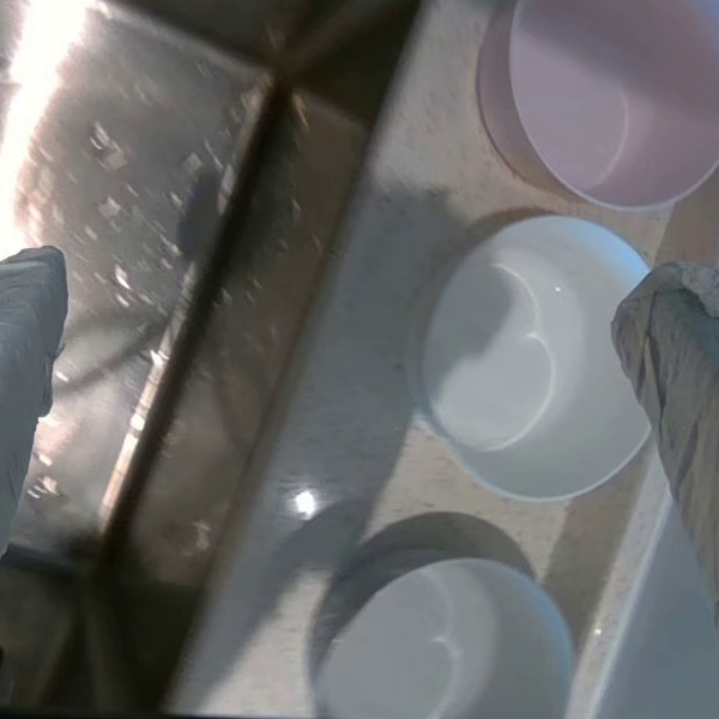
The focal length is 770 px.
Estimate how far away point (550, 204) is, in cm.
36.6
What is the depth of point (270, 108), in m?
0.54
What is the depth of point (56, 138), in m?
0.52
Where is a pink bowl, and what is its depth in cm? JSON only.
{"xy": [615, 47], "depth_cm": 36.1}
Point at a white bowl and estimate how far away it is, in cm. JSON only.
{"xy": [519, 385], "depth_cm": 36.8}
